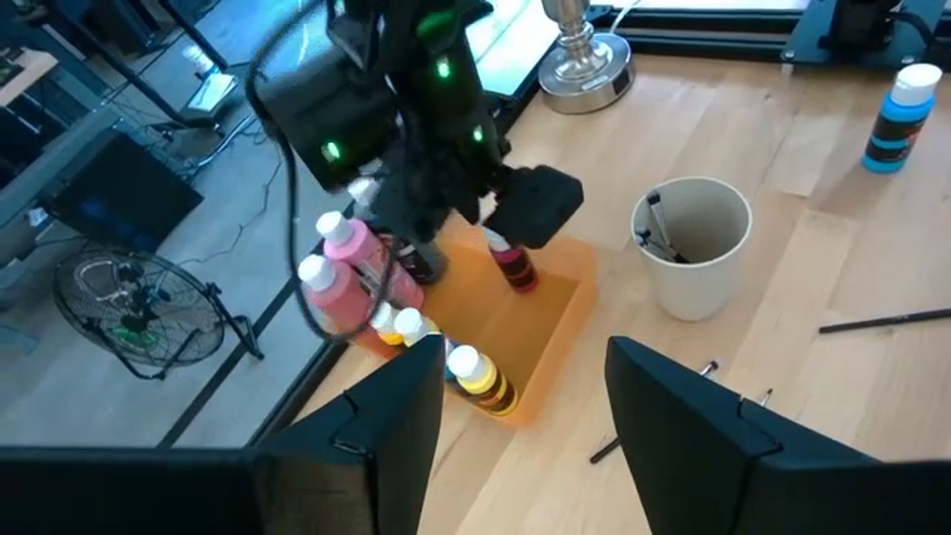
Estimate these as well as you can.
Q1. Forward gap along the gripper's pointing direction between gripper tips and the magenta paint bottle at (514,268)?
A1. 36.8 cm

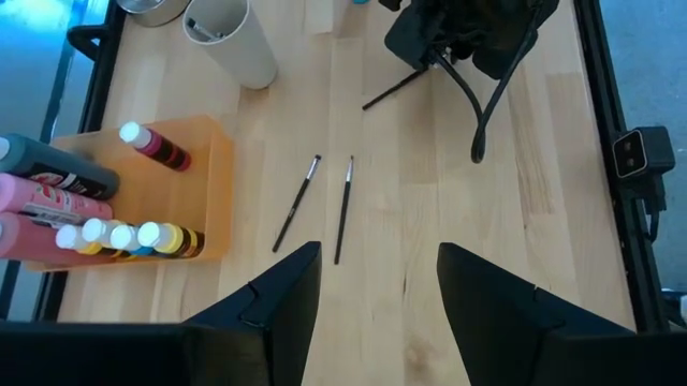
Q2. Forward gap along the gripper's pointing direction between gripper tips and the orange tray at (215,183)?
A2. 31.1 cm

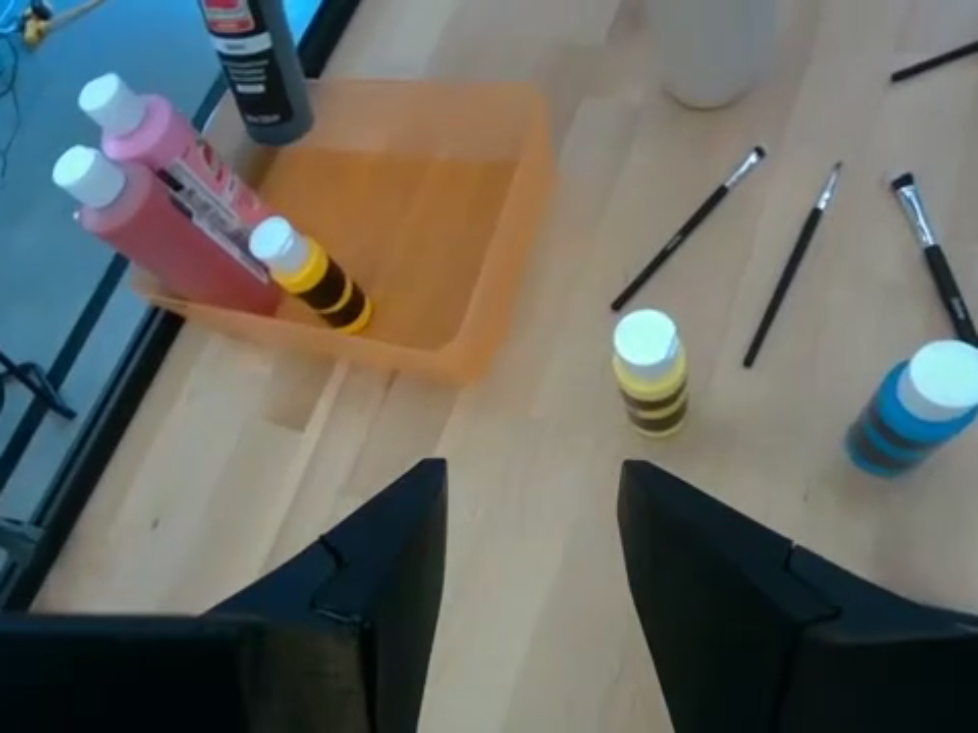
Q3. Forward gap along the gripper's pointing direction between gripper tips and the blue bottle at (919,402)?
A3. 13.3 cm

